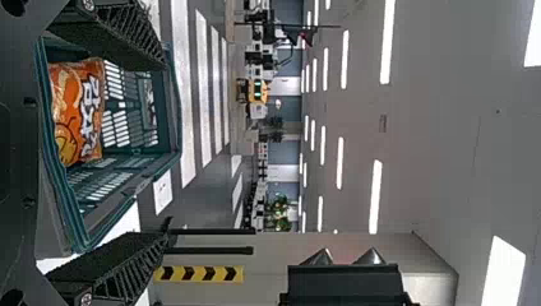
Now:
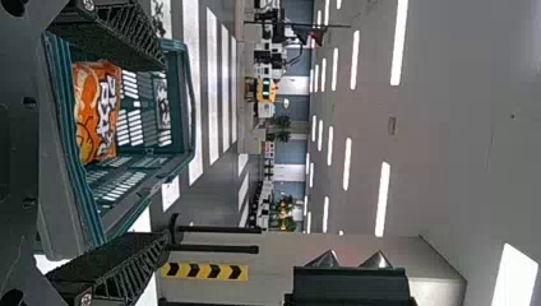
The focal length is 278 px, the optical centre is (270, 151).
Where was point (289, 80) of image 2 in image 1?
[280, 81]
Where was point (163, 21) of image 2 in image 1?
[152, 22]
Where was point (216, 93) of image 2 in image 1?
[207, 95]
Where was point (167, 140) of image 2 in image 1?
[154, 141]
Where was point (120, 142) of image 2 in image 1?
[106, 143]
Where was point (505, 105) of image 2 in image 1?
[491, 101]
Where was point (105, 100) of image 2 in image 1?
[88, 100]
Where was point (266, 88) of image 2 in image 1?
[257, 89]
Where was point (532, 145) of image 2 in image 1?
[517, 140]
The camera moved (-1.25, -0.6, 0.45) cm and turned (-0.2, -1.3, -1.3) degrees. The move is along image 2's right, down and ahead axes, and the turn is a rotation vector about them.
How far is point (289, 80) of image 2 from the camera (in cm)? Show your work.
Match in image 1: (280, 81)
Lens distortion: small
Corrected for the turn = (280, 81) rotated by (0.2, 1.3, 1.3) degrees = (288, 80)
Parallax in x = 288 - 289 = -1 px, too small to triangulate
Depth: about 1090.1 cm
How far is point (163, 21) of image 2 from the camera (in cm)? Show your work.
Match in image 1: (152, 22)
Lens distortion: small
Corrected for the turn = (152, 22) rotated by (0.2, 1.3, 1.3) degrees = (162, 19)
Parallax in y = 19 - 21 = -2 px, too small to triangulate
Depth: about 240.6 cm
